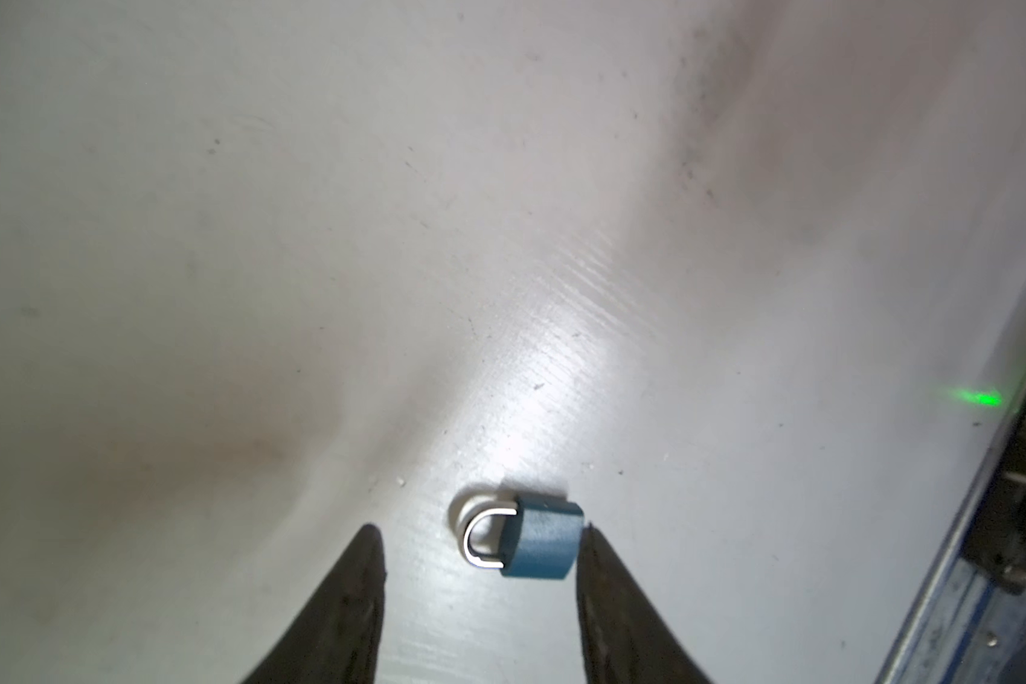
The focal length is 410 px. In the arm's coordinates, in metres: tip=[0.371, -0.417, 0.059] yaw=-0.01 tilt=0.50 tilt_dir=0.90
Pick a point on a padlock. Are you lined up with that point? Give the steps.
Padlock: at (538, 546)
Where the gripper would land: (442, 482)
Error right in the picture: about 0.031 m
Error up in the picture: about -0.022 m
Picture right, in the arm's axes = (cos(yaw), sin(yaw)) = (cos(-0.01), sin(-0.01)) = (1.000, -0.010)
Picture up, in the arm's axes = (-sin(yaw), cos(yaw)) = (0.010, 1.000)
Move = error right * picture right + error up * picture up = 0.031 * (1.000, -0.010) + (-0.022) * (0.010, 1.000) = (0.031, -0.022) m
New position = tip + move = (0.371, -0.417) + (0.031, -0.022) = (0.402, -0.439) m
Distance to move = sqrt(0.031^2 + (-0.022)^2) = 0.038 m
Lined up (within 0.02 m)? 0.038 >= 0.02, so no
